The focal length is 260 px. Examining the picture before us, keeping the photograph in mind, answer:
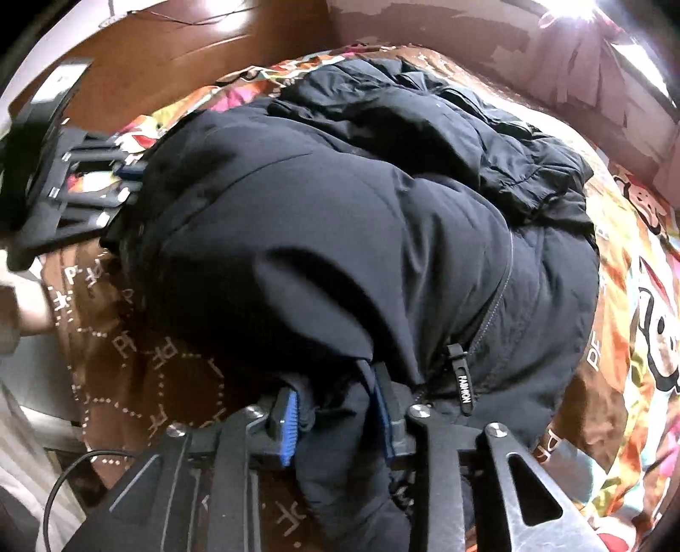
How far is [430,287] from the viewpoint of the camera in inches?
4.52

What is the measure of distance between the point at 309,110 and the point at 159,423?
388 mm

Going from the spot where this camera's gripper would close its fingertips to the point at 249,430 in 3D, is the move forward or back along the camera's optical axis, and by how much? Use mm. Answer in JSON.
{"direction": "back", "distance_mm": 64}

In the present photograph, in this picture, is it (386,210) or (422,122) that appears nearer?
(386,210)

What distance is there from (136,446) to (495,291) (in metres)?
0.28

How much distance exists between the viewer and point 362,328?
99 millimetres

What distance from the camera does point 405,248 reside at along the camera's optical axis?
110 mm

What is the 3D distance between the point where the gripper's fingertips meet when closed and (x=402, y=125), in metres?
0.25

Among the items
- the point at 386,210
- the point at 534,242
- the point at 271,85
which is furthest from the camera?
the point at 271,85

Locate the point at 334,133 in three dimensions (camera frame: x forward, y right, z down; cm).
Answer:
(25.5, -0.2, -18.3)

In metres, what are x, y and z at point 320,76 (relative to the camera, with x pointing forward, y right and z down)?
(0.299, -0.023, -0.340)

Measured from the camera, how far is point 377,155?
0.25 m

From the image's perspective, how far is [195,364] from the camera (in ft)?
0.66

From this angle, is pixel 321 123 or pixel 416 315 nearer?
pixel 416 315

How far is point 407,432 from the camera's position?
0.07 metres

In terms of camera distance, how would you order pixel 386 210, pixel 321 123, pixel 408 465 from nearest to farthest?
pixel 408 465, pixel 386 210, pixel 321 123

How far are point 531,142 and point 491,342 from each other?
0.31 meters

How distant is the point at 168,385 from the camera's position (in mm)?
187

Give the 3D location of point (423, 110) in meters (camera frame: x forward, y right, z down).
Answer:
(0.222, 0.097, -0.204)

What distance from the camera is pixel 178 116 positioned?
0.50m

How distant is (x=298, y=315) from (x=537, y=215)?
0.802ft

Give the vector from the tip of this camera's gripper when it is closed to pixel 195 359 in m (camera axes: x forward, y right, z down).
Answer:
(0.073, -0.125, 0.020)

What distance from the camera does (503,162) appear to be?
22.0cm

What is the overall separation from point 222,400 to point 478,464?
18.8cm

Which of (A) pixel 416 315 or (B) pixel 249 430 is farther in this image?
(A) pixel 416 315

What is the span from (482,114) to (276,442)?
474 mm

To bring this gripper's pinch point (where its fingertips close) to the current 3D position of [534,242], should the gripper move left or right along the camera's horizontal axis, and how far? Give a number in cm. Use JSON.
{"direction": "right", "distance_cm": 16.9}
